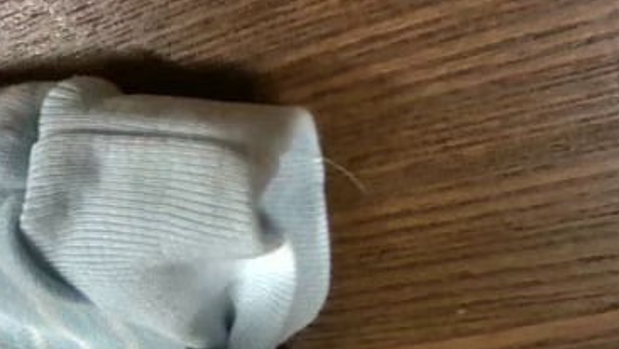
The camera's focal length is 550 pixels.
What depth would a depth sensor at the camera report for the point at (413, 334)? (Unit: inches) Leave out the unit.
Answer:
3.7
Has the point at (183, 271) got more than 1 inch of space between it and the camera?
Answer:
Yes
What is the distance between the camera and the point at (616, 307)? (Unit: inches) Leave out the unit.
Answer:
3.5
Find the distance between the point at (516, 260) and the camera. (Unit: inches) Leave out the unit.
Answer:
3.3
Depth estimate for the point at (176, 114), please. (Unit: inches) Leave out the unit.
Answer:
2.8
what depth is the point at (262, 200) at
(Unit: inches) Leave out the unit.
Answer:
3.1
Find the distance between the point at (574, 221) and the camera. (Unit: inches) Leave out the unit.
Answer:
3.2
